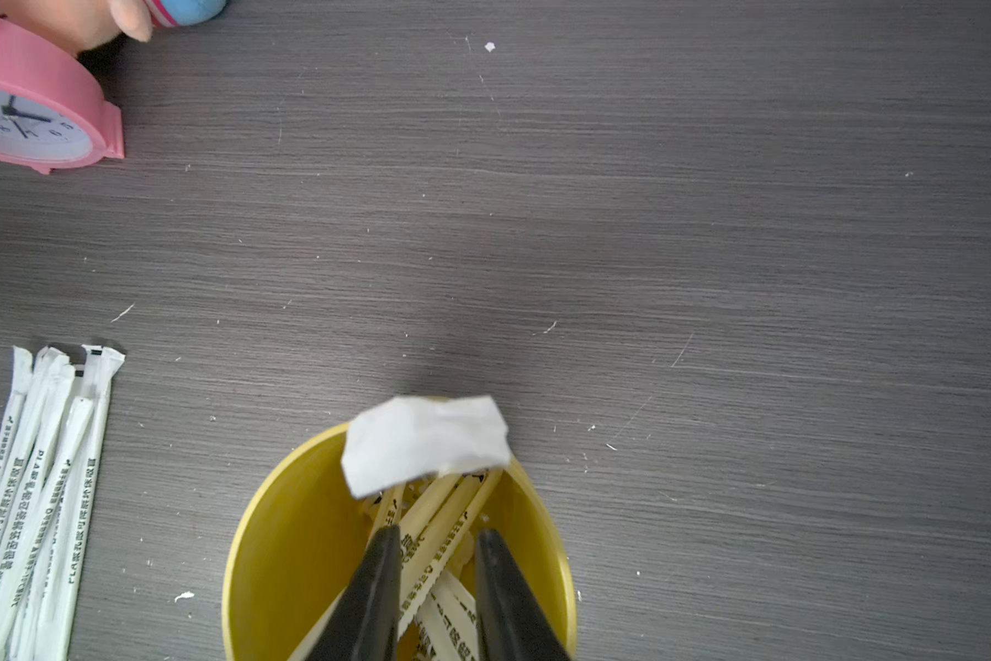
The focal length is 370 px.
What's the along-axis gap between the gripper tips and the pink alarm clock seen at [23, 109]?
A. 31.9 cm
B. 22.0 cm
B
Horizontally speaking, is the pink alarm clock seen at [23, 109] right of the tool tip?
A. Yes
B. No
B
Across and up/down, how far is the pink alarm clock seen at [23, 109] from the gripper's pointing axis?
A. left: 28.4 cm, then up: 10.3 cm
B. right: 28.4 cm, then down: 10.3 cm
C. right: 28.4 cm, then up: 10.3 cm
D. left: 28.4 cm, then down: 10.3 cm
A
